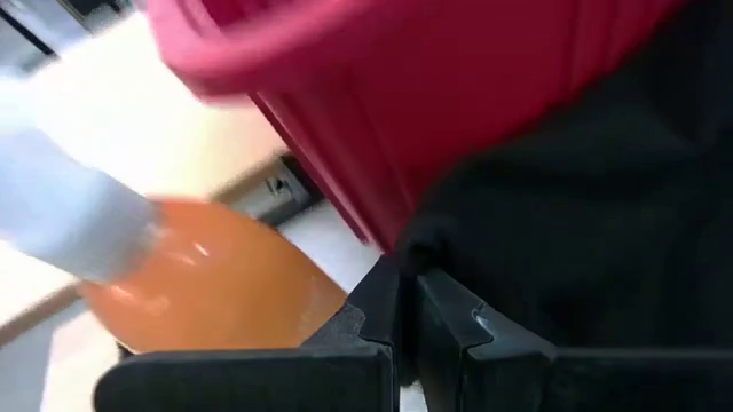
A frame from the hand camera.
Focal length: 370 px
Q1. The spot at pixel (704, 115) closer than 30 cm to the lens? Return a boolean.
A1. True

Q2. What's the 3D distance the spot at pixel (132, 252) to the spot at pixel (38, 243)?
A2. 22 mm.

